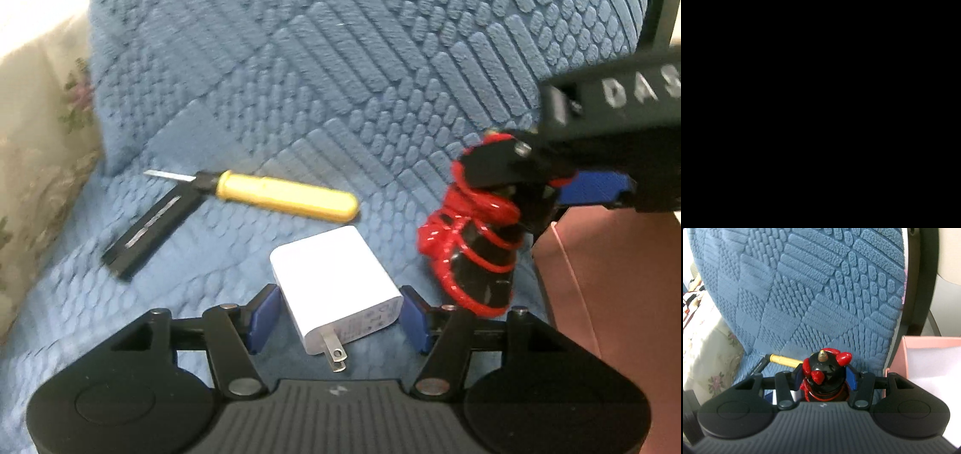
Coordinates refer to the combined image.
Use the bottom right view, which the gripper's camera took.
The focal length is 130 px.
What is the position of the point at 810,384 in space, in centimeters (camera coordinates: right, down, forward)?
(-1.3, 4.3, 11.9)

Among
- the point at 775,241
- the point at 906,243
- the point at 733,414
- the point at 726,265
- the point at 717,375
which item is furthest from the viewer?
the point at 717,375

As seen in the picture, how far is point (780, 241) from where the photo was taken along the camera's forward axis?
0.103 metres

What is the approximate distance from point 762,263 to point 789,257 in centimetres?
4.3

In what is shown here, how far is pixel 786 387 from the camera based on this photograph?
73mm

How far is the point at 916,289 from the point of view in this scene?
0.097m

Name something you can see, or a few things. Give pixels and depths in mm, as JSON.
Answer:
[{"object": "yellow-handled knife", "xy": [782, 361], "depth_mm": 230}, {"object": "black-and-red figurine", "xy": [825, 375], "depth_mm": 115}]

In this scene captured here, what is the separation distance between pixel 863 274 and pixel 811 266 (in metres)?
0.054

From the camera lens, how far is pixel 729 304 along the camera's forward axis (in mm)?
200

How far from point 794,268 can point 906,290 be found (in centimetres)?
12.1

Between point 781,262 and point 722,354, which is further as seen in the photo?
point 722,354

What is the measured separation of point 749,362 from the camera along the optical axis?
0.916ft

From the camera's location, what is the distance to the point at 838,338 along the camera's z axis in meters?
0.162

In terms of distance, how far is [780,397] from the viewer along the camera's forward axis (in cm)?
6.3

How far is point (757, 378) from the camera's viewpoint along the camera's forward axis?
0.079 metres

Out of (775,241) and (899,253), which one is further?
(775,241)

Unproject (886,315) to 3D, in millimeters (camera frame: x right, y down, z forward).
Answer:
(64, -25, 120)

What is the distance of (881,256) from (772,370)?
26.9cm
